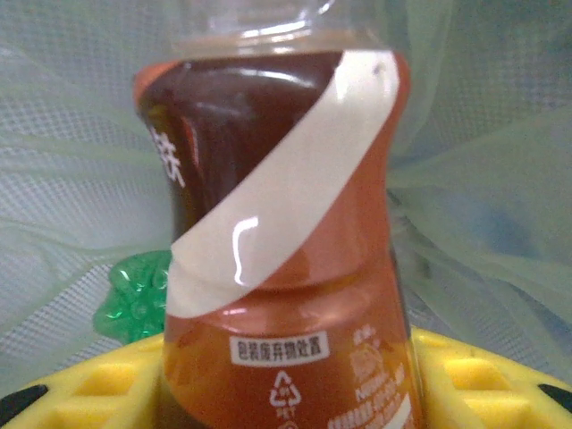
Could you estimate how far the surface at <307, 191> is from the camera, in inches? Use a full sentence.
Looking through the camera, the surface at <307, 191> is about 2.3 in away.
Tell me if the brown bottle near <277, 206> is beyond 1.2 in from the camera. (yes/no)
yes
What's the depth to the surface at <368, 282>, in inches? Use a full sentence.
From where the picture was taken, the surface at <368, 282> is about 2.5 in away.
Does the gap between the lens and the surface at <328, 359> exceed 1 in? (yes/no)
yes
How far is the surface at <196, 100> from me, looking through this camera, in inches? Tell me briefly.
The scene depth at the surface at <196, 100> is 2.2 in.
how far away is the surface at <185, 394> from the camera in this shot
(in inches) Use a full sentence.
The camera's distance to the surface at <185, 394> comes out to 2.4 in.
